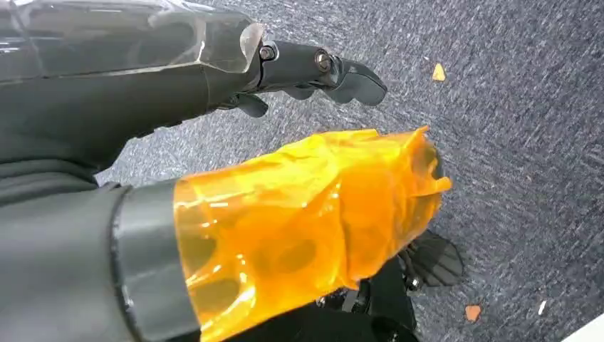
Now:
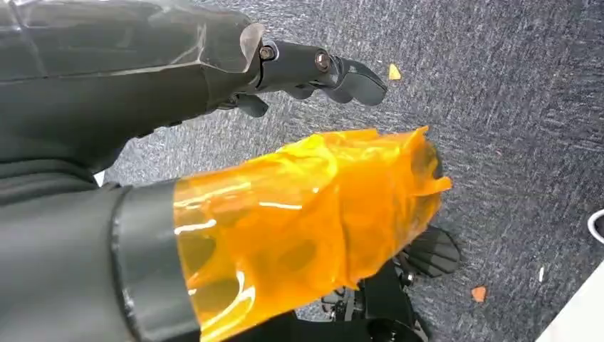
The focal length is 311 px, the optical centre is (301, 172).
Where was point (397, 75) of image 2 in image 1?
[441, 77]
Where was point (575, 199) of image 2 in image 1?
[597, 241]
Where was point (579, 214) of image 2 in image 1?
[597, 258]
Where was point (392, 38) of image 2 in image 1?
[444, 37]
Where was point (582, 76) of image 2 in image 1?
out of view
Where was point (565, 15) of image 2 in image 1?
out of view
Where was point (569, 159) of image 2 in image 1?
out of view
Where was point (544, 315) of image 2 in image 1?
out of view
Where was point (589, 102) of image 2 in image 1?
out of view
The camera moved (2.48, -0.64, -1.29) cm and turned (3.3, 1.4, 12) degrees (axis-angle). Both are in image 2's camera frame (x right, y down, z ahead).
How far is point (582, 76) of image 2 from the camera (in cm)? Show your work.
Same point in image 1: out of view, so can't triangulate
Depth by eye ~ 54.6 cm
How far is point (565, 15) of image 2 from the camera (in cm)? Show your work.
Same point in image 1: out of view, so can't triangulate
Depth by eye ~ 55.4 cm
